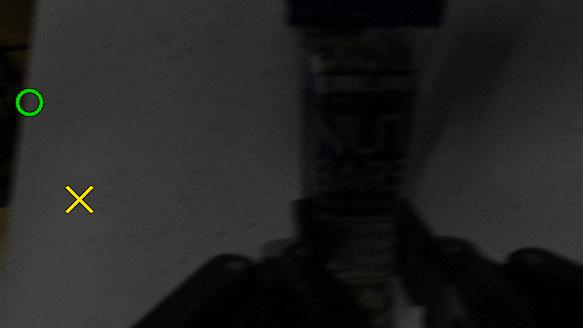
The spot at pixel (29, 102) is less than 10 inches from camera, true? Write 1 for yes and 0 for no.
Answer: 1
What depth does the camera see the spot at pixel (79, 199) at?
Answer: Estimated at 7.2 inches.
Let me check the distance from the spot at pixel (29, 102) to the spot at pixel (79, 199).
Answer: Around 1.6 inches, point to point.
